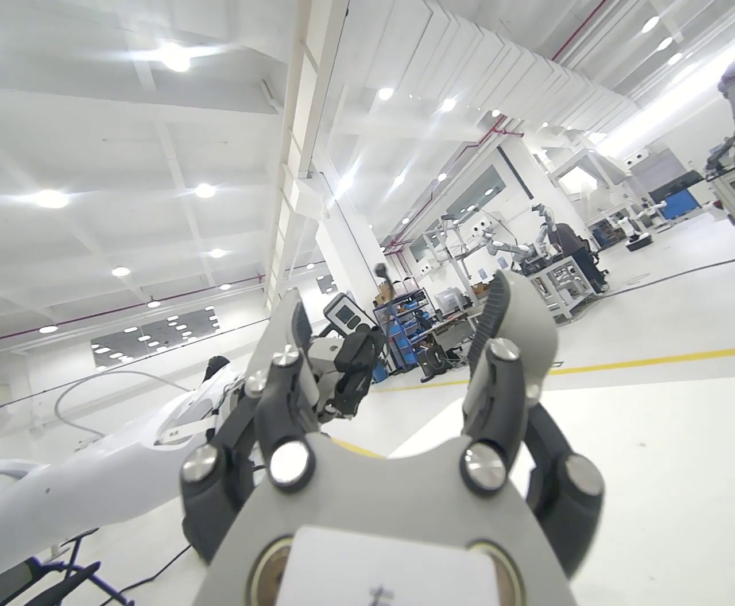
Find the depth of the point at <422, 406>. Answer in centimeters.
315 cm
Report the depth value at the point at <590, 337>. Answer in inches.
104 in
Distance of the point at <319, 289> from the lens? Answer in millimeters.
6986 mm
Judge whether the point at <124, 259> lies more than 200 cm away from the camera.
yes
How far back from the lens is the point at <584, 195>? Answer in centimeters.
571 cm
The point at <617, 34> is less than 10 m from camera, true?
yes
